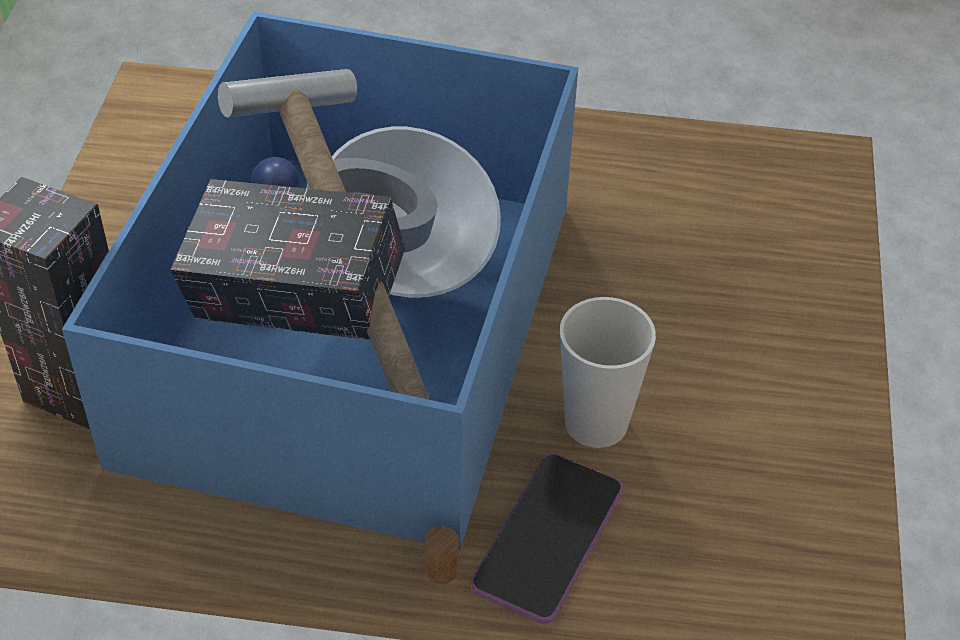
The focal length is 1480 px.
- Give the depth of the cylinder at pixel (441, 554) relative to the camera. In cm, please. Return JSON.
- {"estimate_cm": 110.2}
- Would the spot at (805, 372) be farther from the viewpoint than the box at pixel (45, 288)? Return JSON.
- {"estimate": true}
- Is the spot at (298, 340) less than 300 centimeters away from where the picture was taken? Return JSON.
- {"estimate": true}
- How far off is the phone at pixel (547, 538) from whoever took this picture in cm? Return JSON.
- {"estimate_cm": 115.1}
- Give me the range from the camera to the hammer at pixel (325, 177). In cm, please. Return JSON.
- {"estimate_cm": 113.8}
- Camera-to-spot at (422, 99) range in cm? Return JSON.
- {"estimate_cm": 135.2}
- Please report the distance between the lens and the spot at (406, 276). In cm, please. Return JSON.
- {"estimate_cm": 127.1}
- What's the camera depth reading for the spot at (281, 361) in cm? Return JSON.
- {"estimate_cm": 127.5}
